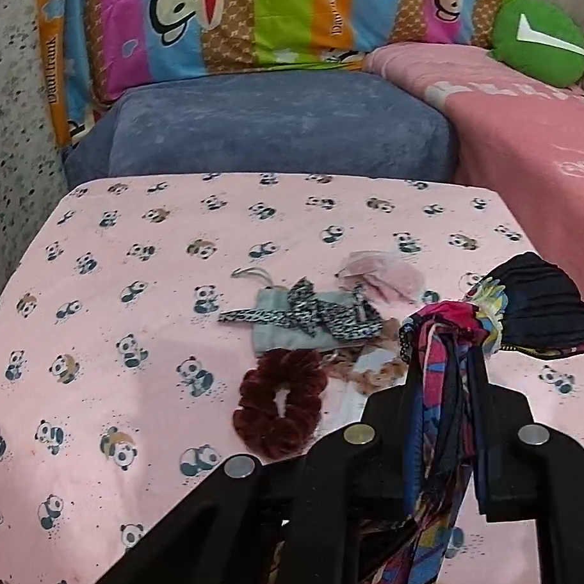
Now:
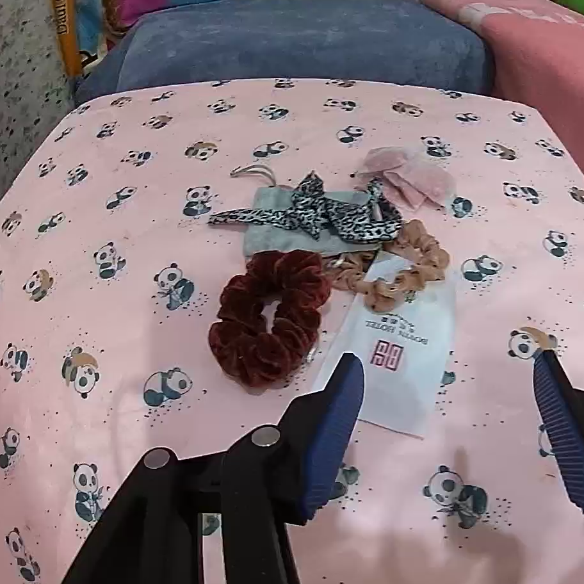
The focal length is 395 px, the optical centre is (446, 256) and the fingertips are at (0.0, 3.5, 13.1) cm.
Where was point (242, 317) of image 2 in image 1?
[260, 404]
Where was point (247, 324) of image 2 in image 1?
[264, 410]
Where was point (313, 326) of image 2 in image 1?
[316, 409]
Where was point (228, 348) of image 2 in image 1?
[251, 430]
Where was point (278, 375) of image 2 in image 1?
[294, 450]
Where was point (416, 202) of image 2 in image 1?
[392, 298]
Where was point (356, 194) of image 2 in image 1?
[342, 295]
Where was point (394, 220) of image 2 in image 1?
[376, 321]
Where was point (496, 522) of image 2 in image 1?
[472, 552]
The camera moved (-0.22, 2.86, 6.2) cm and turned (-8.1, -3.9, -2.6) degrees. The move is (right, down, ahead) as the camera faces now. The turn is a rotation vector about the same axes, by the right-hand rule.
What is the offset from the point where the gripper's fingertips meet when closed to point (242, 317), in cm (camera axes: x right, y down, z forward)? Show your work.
Match in image 1: (260, 404)
Lens distortion: too large to triangulate
Depth by eye: about 19.6 cm
Right of the camera: about -11.3 cm
Down from the camera: about 3.4 cm
Offset = (right, down, depth) - fingertips = (-11.3, 3.4, 19.6) - (0.0, 3.5, 13.1) = (-11.3, -0.1, 6.5) cm
Between the fingers? no
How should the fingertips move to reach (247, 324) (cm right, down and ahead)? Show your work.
Match in image 1: (264, 410)
Lens distortion: too large to triangulate
Depth by eye: about 19.5 cm
Right of the camera: about -10.9 cm
Down from the camera: about 3.8 cm
Offset = (right, down, depth) - fingertips = (-10.9, 3.8, 19.5) - (0.0, 3.5, 13.1) = (-10.9, 0.3, 6.4) cm
Between the fingers? no
